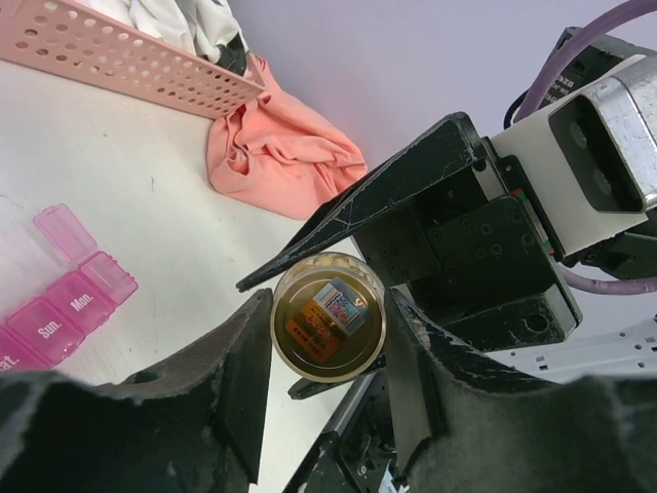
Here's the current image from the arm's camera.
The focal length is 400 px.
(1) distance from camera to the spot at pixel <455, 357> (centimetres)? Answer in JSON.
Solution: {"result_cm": 8.4}
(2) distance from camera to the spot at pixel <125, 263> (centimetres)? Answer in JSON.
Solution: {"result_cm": 32.6}
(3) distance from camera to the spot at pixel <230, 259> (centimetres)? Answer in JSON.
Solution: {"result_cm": 43.3}
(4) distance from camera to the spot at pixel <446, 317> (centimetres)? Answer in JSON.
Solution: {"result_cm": 18.1}
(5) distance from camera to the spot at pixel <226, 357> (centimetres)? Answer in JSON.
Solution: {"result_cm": 8.5}
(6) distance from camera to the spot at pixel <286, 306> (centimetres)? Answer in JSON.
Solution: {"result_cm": 13.7}
